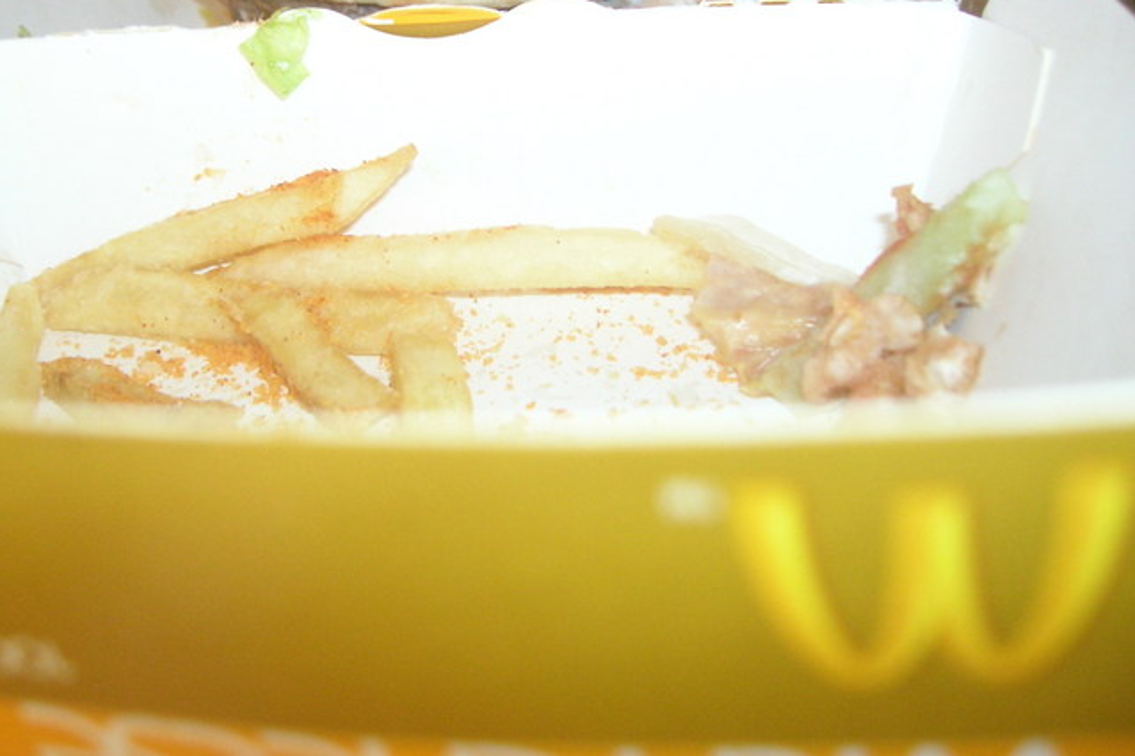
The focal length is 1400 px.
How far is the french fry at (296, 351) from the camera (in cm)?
14.2
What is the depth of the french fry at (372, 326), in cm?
15.4
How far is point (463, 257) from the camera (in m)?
0.168
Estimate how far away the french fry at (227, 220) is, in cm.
17.6
